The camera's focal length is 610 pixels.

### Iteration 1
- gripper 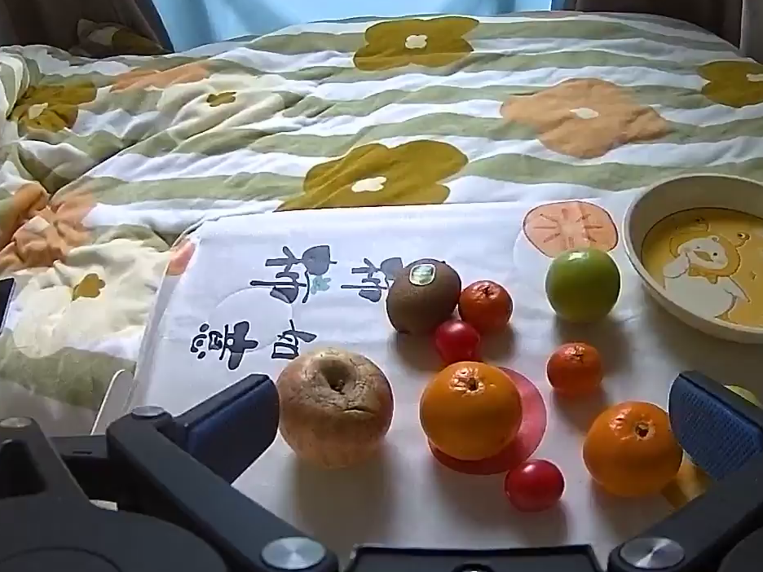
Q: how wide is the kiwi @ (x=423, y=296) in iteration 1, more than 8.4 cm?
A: No

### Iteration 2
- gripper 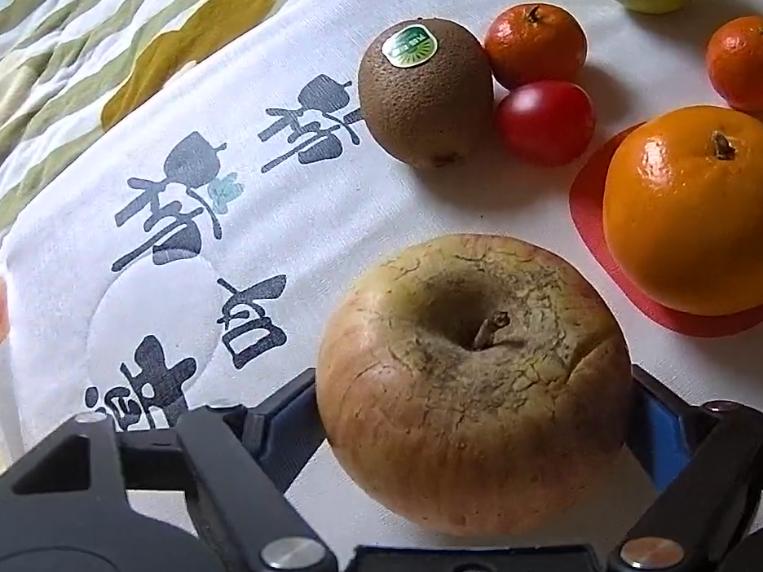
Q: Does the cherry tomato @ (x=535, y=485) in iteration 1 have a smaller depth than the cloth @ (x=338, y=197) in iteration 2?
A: No
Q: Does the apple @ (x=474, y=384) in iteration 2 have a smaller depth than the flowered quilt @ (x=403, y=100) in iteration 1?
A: Yes
